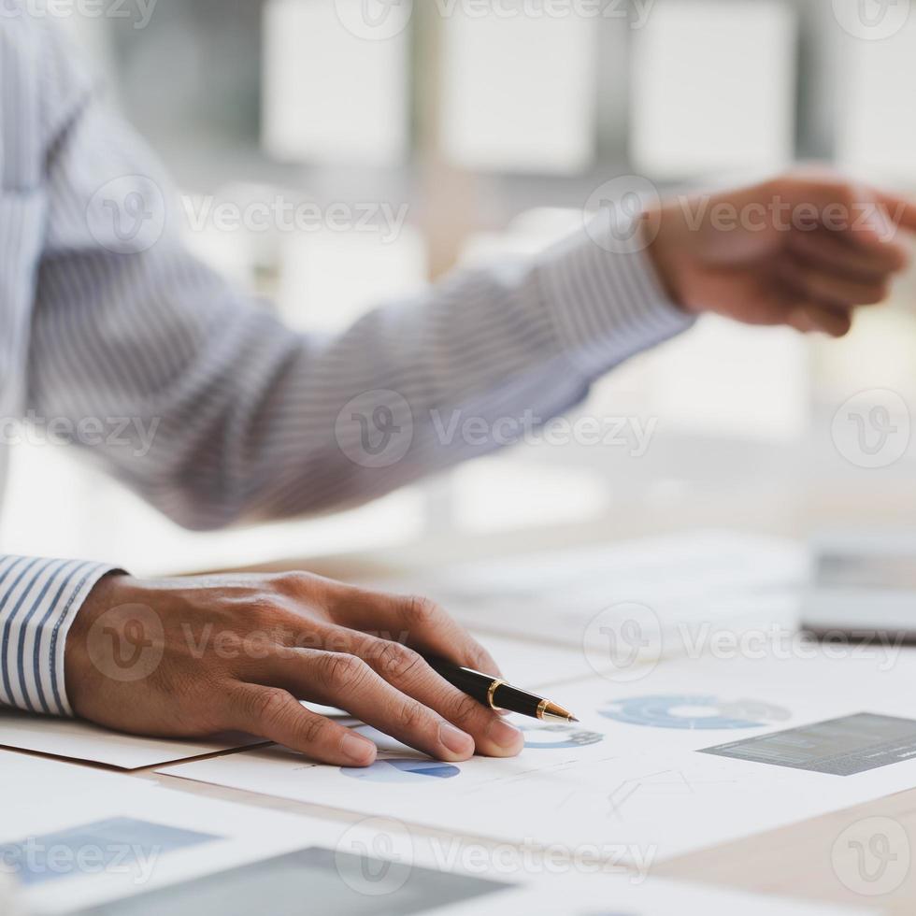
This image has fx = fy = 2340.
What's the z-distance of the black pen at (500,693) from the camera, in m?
0.91
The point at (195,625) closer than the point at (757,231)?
yes
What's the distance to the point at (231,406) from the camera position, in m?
1.43
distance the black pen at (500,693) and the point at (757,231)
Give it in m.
0.46
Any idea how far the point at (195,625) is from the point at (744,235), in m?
0.48
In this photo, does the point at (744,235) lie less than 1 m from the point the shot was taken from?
no
